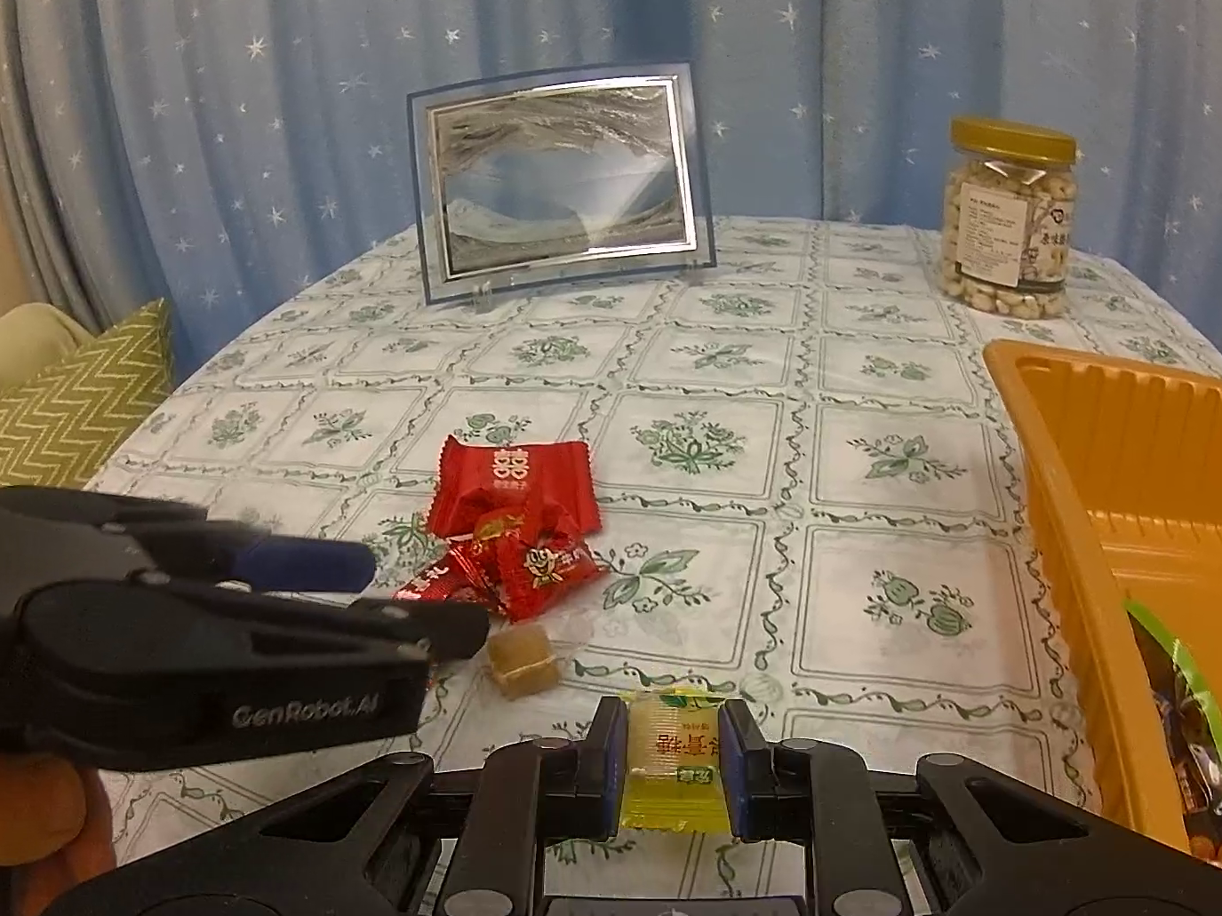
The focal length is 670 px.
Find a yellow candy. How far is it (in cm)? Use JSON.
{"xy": [671, 768], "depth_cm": 12.6}
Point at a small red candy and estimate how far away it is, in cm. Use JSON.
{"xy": [545, 563], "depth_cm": 23.0}
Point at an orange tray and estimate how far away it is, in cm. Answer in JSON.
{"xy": [1074, 510], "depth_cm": 15.8}
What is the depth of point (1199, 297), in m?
0.604
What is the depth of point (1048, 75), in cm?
46.6
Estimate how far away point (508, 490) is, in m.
0.252
